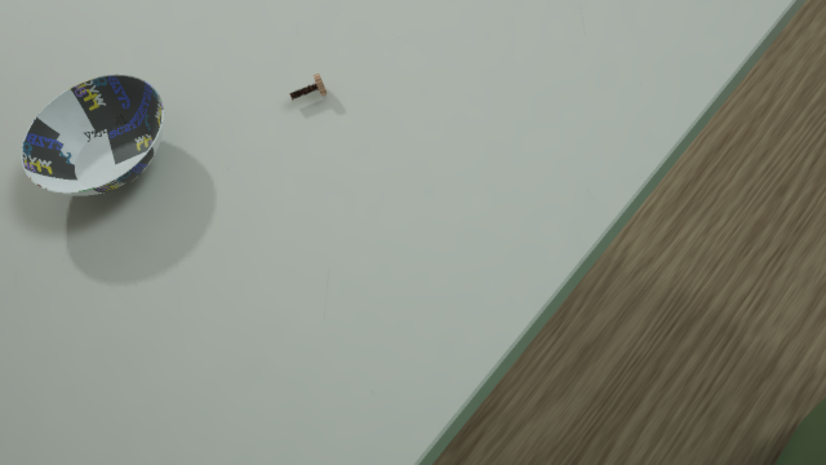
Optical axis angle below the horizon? Approximately 58°.
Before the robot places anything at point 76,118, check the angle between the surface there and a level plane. Approximately 52°.
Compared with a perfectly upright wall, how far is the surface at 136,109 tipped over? Approximately 41°.
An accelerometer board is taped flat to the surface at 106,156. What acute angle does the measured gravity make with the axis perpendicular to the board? Approximately 0°.
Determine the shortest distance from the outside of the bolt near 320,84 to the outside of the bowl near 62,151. Approximately 104 mm.
